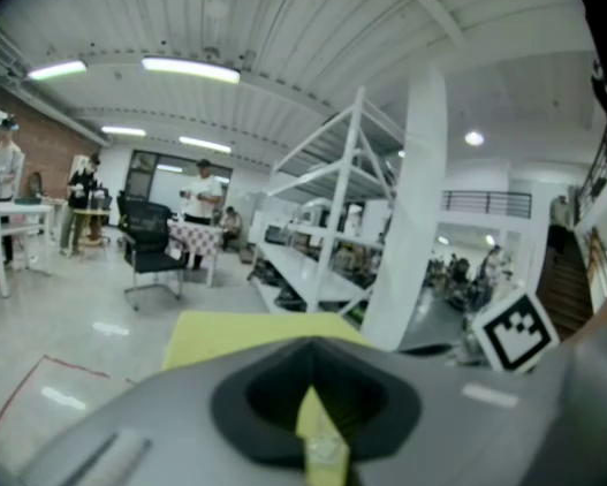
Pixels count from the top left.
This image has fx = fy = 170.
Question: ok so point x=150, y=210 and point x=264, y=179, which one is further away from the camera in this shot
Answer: point x=264, y=179

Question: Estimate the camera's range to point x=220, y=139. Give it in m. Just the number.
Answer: 3.52

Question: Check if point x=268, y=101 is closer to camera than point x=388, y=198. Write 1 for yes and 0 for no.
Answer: 0

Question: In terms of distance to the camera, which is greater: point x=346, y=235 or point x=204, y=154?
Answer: point x=204, y=154

